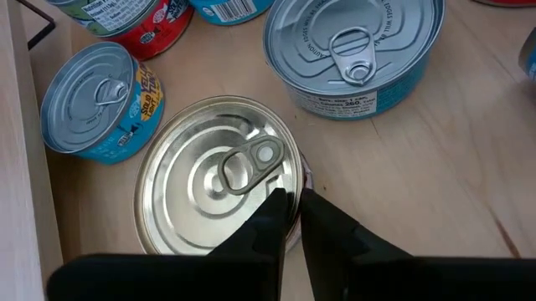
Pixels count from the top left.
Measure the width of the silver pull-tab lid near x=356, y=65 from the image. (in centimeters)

about 2 centimeters

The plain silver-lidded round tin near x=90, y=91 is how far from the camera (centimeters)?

about 19 centimeters

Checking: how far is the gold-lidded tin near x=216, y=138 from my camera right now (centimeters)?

about 13 centimeters

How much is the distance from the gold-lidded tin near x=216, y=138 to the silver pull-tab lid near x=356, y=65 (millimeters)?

about 75 millimeters

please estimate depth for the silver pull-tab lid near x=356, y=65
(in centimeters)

about 13 centimeters

